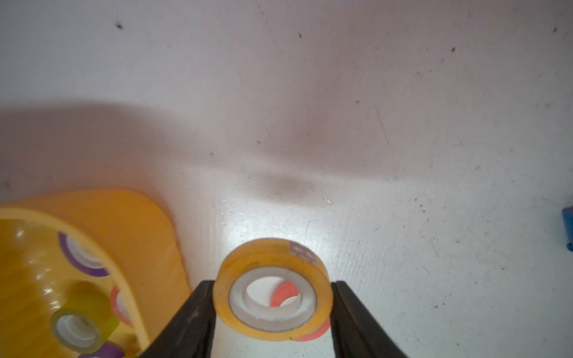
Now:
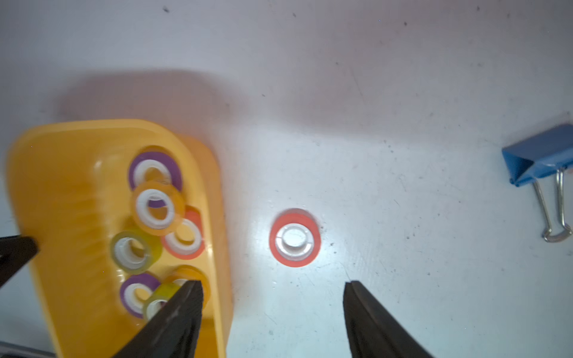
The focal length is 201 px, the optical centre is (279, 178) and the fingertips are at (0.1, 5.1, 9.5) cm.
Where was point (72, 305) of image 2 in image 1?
out of view
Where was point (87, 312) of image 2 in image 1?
out of view
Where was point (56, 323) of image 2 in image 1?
out of view
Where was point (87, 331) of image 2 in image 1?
out of view
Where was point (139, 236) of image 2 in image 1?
[83, 313]
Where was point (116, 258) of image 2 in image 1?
[61, 336]
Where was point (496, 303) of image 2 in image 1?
out of view
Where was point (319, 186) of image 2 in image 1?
[329, 249]
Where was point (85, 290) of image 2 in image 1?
out of view
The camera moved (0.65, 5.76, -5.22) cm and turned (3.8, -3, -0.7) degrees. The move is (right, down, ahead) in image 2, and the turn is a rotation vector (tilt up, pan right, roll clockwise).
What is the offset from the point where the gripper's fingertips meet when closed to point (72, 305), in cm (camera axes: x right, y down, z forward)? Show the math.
In image 1: out of view, so can't triangulate
Depth by eye ≈ 20.4 cm
Right of the camera ≈ -21.0 cm
Down from the camera ≈ 12.0 cm
From the fingertips = (right, down, depth) − fingertips = (-21.0, 12.0, 20.4) − (0.1, 5.1, 9.5) = (-21.1, 6.9, 10.9) cm
Would closing now pinch that exact spot? no
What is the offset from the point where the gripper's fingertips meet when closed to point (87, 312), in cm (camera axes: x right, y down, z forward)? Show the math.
In image 1: out of view, so can't triangulate
Depth by eye ≈ 21.8 cm
Right of the camera ≈ -20.8 cm
Down from the camera ≈ 13.6 cm
From the fingertips = (right, down, depth) − fingertips = (-20.8, 13.6, 21.8) − (0.1, 5.1, 9.5) = (-20.9, 8.5, 12.3) cm
Would closing now pinch that exact spot? no
